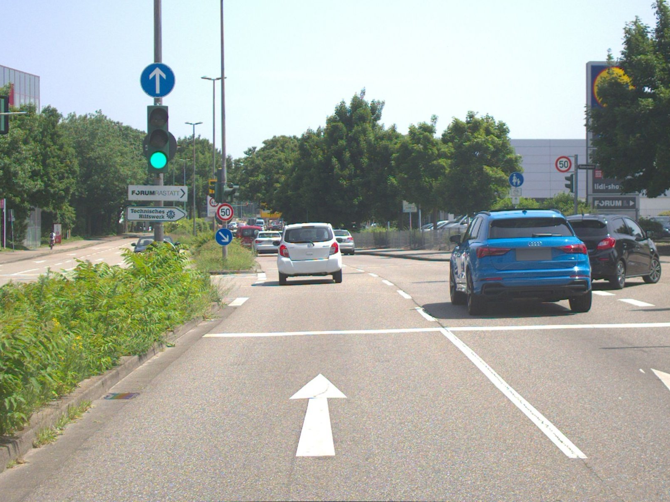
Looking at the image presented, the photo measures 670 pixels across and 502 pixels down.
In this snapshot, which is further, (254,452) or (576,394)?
(576,394)

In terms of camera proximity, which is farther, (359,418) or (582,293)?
(582,293)

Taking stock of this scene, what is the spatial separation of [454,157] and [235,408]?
6803cm

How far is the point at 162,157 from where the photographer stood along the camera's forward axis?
24066mm

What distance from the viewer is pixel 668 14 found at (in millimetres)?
49291

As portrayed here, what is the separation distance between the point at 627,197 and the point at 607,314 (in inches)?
1463

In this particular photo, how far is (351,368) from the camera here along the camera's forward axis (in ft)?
47.9

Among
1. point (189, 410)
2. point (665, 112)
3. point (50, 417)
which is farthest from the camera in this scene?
point (665, 112)

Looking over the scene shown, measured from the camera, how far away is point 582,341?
17.3 m

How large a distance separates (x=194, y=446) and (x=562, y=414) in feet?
9.83

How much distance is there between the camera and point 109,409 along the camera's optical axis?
38.3 feet

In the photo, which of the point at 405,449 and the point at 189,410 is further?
the point at 189,410

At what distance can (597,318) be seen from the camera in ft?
67.4

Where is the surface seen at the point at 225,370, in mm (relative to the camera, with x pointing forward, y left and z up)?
(14724, 1121, -1217)

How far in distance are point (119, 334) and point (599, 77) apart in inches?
1816

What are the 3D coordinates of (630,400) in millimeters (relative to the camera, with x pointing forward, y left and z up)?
(11913, -2443, -1237)

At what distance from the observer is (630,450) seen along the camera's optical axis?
369 inches

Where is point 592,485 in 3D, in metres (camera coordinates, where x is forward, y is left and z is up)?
(8.21, -1.47, -1.33)

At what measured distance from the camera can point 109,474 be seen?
8.63m

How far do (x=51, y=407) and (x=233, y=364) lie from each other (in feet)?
15.6

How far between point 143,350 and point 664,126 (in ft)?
118

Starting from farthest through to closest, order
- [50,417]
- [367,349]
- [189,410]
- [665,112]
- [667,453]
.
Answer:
[665,112], [367,349], [189,410], [50,417], [667,453]

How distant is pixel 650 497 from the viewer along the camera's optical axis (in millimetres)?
7842
